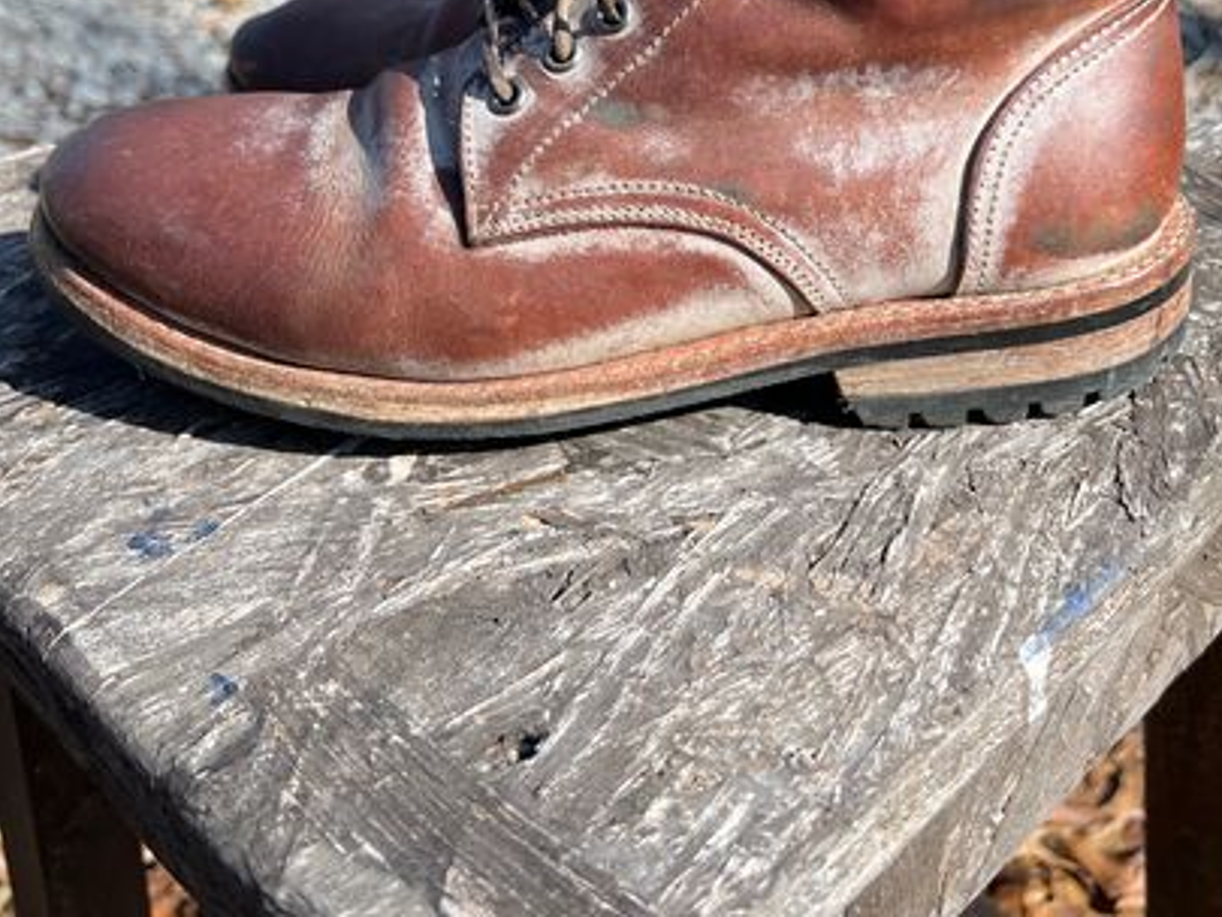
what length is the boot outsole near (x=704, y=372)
About 0.279 metres
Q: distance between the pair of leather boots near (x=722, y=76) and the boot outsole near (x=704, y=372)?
About 0.077 metres
